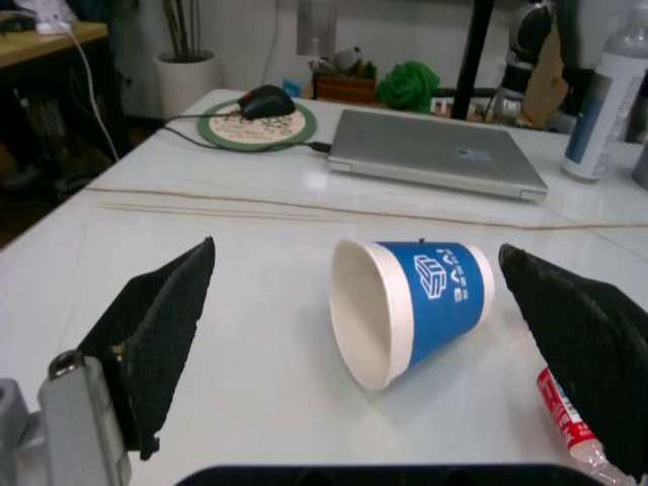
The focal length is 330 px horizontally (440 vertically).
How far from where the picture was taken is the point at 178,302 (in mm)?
96

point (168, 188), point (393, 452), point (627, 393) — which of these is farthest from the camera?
point (168, 188)

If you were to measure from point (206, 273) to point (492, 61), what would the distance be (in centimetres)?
230.7

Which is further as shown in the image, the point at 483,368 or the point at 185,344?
the point at 483,368

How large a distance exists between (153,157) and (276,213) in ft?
0.747

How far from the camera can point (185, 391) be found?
0.808 feet

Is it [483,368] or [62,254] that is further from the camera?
[62,254]

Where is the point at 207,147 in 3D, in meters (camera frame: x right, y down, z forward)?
(-0.182, -0.118, 0.526)

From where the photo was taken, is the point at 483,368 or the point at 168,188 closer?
the point at 483,368

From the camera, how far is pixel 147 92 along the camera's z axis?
2528mm

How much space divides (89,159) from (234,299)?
1786mm

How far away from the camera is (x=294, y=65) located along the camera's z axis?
7.269 ft

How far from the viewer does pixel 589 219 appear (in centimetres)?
43.2

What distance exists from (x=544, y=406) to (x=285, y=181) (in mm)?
345

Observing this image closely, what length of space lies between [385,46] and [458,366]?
2.135 meters

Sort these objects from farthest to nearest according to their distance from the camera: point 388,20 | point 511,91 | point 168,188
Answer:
point 388,20, point 511,91, point 168,188

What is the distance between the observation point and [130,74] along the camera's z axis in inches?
98.20

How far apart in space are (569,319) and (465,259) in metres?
0.183

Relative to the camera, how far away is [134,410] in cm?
7.4

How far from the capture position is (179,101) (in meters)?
2.026

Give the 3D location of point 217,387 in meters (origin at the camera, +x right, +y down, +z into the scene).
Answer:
(-0.079, 0.081, 0.250)

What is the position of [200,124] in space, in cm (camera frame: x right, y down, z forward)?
(-21.3, -16.2, 58.1)

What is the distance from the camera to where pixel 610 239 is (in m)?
0.402
